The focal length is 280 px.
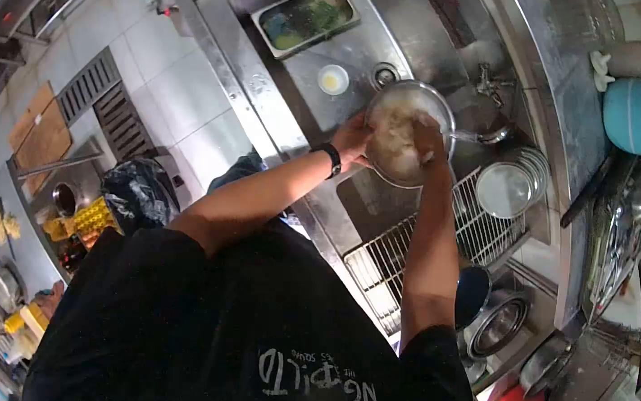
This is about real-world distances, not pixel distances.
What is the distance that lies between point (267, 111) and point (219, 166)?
0.75 m

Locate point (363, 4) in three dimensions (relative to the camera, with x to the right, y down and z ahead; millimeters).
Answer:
(164, -684, 794)

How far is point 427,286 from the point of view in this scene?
1.286ft

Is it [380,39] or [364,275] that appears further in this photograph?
[380,39]

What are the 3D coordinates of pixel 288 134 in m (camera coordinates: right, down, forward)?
(-0.071, -0.144, 0.599)

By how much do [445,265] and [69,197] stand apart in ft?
5.21

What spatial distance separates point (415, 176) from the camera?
23.19 inches

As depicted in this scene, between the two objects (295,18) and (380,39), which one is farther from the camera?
(380,39)

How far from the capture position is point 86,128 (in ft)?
4.79

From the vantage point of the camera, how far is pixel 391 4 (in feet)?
2.36

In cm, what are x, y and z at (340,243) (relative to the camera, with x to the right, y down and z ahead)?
(5.1, 10.8, 68.8)

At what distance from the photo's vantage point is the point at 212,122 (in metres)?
1.21

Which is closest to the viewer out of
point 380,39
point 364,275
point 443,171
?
point 443,171

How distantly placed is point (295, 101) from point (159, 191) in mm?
632

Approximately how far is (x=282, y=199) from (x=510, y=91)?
633 millimetres

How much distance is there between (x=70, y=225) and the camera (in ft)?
3.36

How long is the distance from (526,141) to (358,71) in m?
0.62

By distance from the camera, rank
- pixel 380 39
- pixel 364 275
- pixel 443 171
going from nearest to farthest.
1. pixel 443 171
2. pixel 364 275
3. pixel 380 39

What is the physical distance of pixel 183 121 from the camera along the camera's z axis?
3.993ft

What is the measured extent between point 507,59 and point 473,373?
1.33 metres

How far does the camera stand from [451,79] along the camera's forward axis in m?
0.68

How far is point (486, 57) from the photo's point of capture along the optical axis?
561mm
